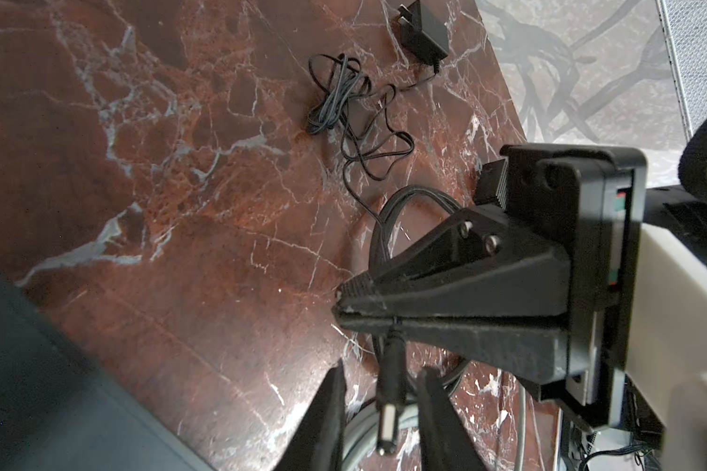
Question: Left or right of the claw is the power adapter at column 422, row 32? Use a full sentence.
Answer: The power adapter at column 422, row 32 lies to the gripper's right.

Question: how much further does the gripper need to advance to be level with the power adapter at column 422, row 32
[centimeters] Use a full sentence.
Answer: The forward distance from the fingertips along the gripper's axis to the power adapter at column 422, row 32 is 27.3 cm.

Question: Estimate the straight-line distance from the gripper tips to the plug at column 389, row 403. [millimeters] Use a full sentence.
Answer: Measured at the fingertips, my distance to the plug at column 389, row 403 is 8 mm.

